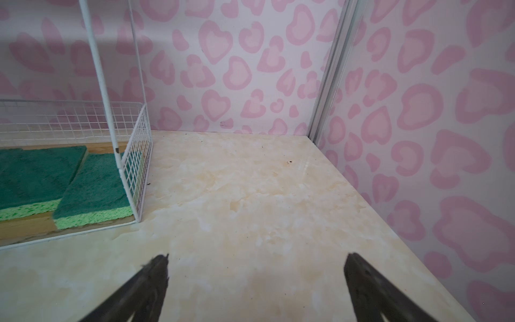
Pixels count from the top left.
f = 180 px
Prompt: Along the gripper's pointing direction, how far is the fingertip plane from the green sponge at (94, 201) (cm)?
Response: 10 centimeters.

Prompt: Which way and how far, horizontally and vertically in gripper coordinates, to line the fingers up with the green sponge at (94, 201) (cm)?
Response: Left: 18 centimeters, down: 4 centimeters.

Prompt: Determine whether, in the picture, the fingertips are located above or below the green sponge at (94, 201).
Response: Below.

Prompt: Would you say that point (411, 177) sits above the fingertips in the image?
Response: Yes.

